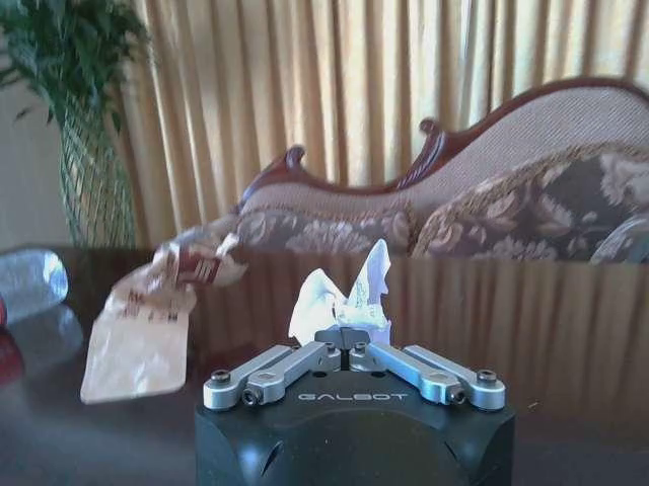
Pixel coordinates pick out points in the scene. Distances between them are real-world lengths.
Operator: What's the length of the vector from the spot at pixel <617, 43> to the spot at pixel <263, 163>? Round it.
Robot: 1.8 metres.
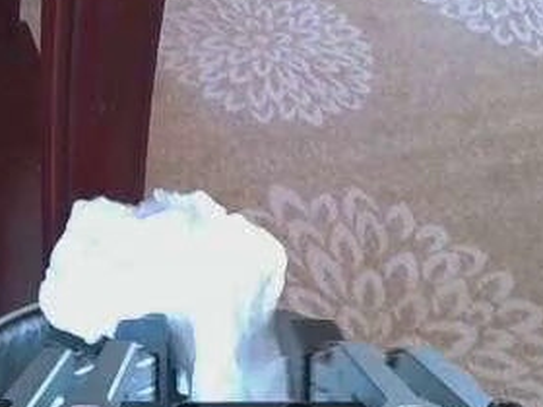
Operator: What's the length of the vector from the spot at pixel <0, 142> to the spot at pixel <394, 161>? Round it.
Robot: 0.5 metres.
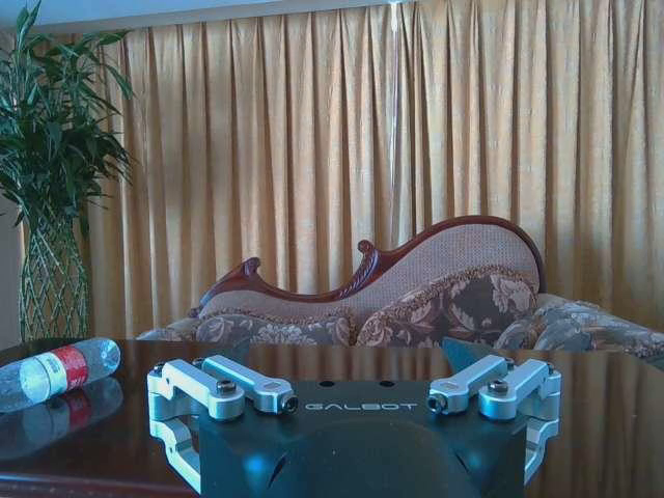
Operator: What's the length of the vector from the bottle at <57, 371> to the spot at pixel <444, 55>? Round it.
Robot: 2.5 metres.
